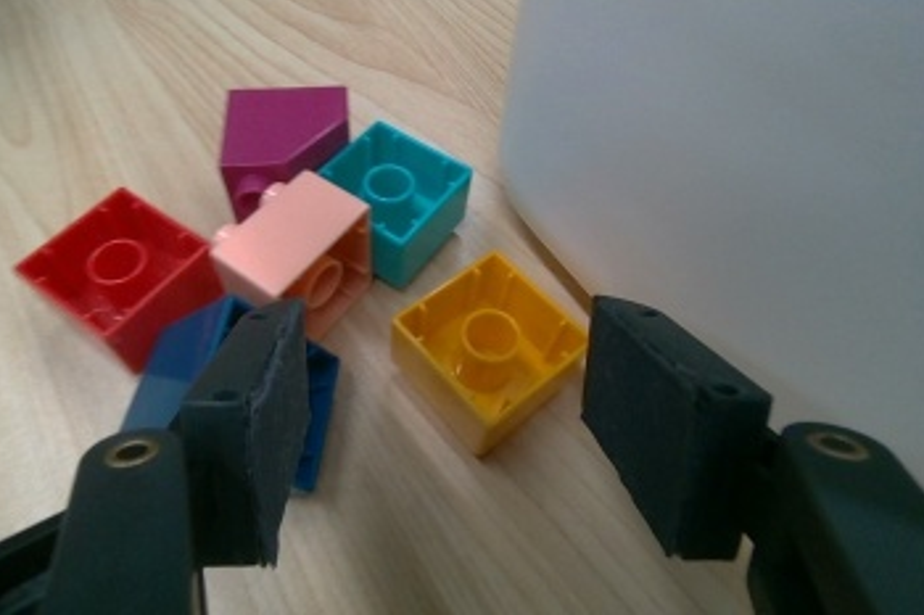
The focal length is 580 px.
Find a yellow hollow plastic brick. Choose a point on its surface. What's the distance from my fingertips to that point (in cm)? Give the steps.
Where the fingertips would meet: pixel (445, 332), depth ≈ 11.2 cm
Yellow hollow plastic brick: pixel (489, 344), depth ≈ 13.0 cm
Forward = object depth − fingertip depth = 13.0 − 11.2 = 1.8 cm
Right of the fingertips ≈ 1.1 cm
Down from the fingertips ≈ 0.4 cm
Total distance = √(forward² + right² + down²) = √(1.8² + 1.1² + 0.4²) = 2.1 cm
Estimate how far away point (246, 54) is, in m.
0.210
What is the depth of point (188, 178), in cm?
17.5
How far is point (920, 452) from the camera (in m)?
0.085
